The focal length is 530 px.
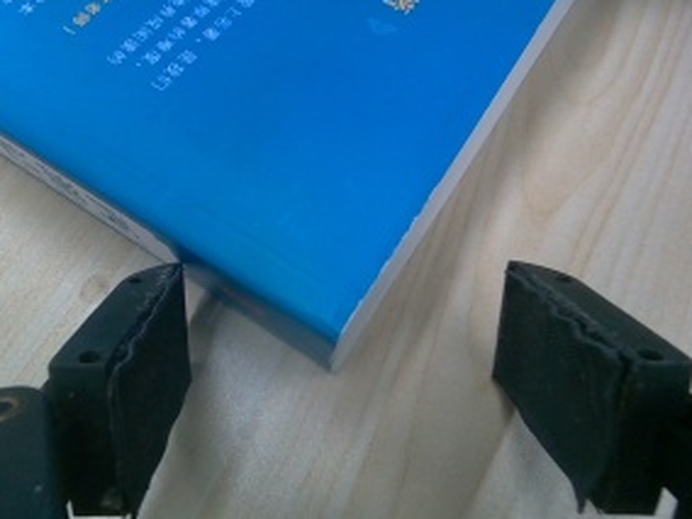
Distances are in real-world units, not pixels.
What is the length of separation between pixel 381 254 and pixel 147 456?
1.80 inches

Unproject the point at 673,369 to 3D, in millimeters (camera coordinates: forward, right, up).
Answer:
(66, 39, -13)

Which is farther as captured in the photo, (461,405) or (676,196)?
(676,196)

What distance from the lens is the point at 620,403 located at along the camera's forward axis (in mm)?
68

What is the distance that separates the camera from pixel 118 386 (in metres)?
0.06

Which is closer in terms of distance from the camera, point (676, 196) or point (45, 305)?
point (45, 305)

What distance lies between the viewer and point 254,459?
99 millimetres

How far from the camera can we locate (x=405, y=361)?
11.0 cm

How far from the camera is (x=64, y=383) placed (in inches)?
2.38

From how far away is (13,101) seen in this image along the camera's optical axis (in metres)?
0.09

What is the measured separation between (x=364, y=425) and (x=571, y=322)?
4.5 centimetres

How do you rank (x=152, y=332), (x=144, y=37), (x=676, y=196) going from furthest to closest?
(x=676, y=196) → (x=144, y=37) → (x=152, y=332)

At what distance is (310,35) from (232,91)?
19 mm

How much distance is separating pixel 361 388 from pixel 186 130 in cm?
6.0

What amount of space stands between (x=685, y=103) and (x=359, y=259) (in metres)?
0.12

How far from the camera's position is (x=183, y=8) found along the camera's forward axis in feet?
0.33

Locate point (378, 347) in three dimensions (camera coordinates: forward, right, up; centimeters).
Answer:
(11.1, 0.7, -1.8)

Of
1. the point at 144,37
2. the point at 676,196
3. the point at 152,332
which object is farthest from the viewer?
the point at 676,196

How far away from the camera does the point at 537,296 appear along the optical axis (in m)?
0.08

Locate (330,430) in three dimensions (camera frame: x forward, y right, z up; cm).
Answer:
(10.3, -0.3, -3.3)

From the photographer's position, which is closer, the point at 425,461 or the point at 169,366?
the point at 169,366

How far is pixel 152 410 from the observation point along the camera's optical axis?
0.07 meters

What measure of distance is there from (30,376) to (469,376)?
8.9cm
